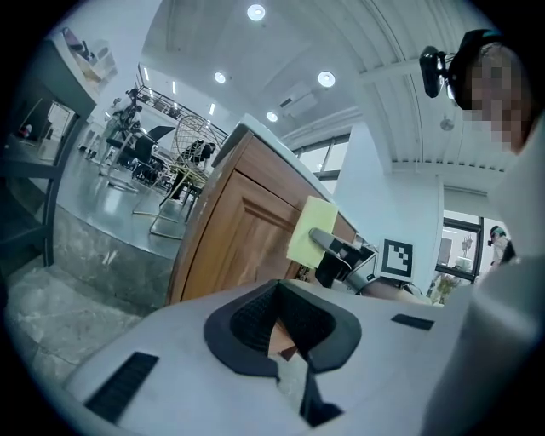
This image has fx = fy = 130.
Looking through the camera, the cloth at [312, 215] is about 10 inches away.
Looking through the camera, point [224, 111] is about 178 inches away.
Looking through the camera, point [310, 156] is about 188 inches away.
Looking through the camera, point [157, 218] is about 29 inches away.
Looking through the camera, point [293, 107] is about 157 inches away.
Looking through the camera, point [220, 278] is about 8 inches away.
